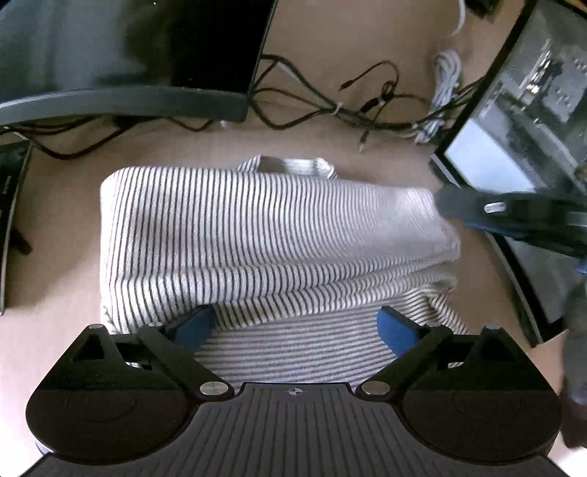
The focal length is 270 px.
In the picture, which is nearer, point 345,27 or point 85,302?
point 85,302

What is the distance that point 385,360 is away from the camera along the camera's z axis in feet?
0.57

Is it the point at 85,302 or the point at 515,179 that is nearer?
the point at 85,302

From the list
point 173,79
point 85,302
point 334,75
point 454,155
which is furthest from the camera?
point 454,155

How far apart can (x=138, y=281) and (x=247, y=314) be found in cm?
6.5

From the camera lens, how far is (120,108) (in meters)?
0.12

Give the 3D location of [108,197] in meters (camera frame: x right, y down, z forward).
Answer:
(-0.108, -0.028, 0.137)

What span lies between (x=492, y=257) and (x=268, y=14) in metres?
0.40

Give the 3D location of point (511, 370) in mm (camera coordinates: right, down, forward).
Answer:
(64, 36, 54)

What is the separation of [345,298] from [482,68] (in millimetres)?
504

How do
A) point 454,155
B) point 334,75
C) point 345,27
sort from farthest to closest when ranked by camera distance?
point 454,155 > point 334,75 > point 345,27

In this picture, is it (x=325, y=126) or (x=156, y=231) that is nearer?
(x=156, y=231)

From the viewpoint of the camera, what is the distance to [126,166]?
21.6 centimetres

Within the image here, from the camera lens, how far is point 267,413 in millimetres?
54

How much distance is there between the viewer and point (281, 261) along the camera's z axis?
0.17m

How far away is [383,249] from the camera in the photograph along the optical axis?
206 millimetres

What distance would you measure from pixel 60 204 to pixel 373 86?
40.7cm

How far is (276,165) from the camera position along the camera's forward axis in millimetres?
228

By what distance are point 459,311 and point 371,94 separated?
0.31 m

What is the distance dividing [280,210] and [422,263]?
12.7 cm

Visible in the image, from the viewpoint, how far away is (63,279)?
142 mm

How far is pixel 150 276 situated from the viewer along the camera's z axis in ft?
0.43

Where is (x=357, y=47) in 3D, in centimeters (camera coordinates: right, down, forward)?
(9.0, -26.4, 29.2)
